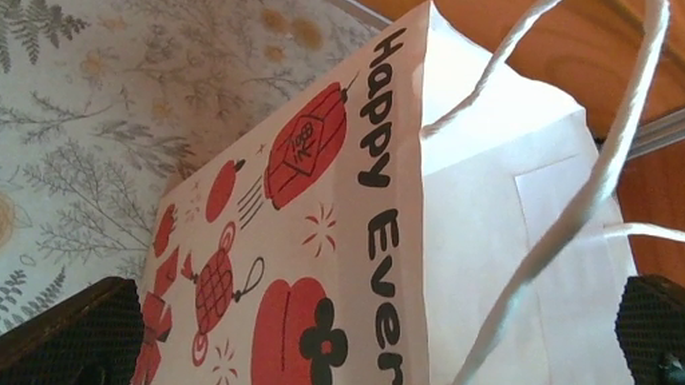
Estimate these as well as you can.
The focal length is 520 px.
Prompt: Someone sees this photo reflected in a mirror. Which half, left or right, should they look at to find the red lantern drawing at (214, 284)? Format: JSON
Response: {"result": "right"}

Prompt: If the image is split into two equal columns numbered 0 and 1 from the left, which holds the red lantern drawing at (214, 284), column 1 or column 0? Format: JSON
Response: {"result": "column 0"}

